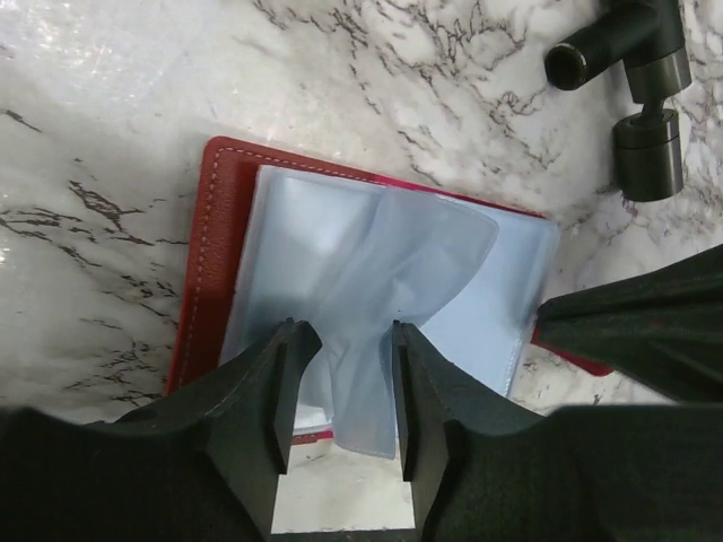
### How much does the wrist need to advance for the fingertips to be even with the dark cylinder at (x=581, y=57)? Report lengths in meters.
0.097 meters

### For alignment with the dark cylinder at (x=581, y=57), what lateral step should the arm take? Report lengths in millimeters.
92 millimeters to the right

